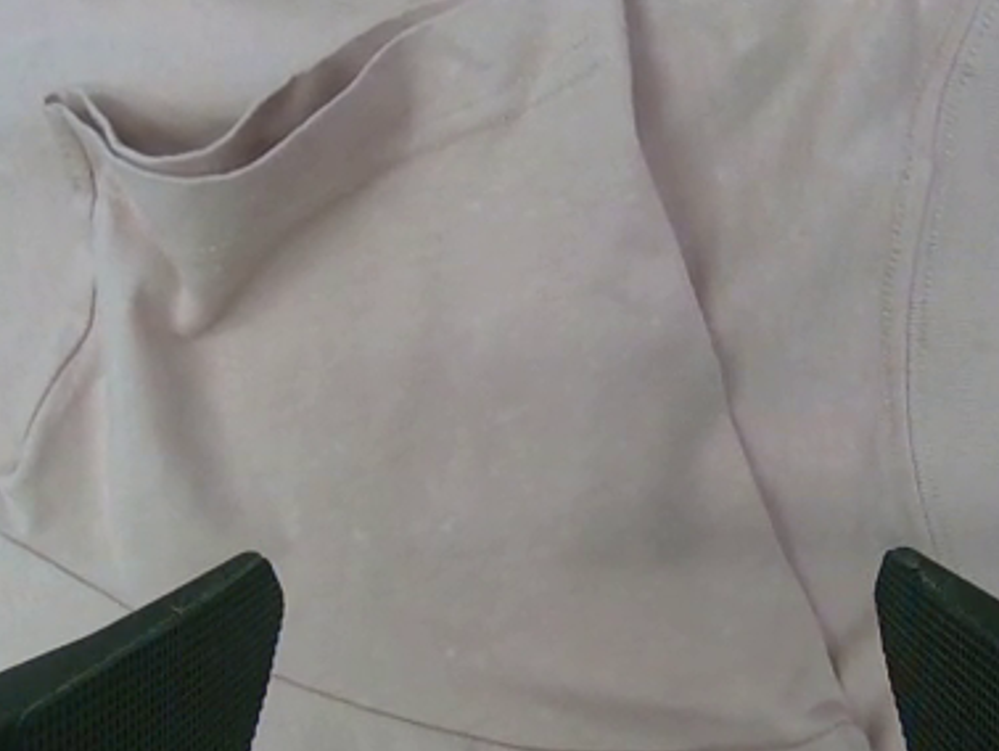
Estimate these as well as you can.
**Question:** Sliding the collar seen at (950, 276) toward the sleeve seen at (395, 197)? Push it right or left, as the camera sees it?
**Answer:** left

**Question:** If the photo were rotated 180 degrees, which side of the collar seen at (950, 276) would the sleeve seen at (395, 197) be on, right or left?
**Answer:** right

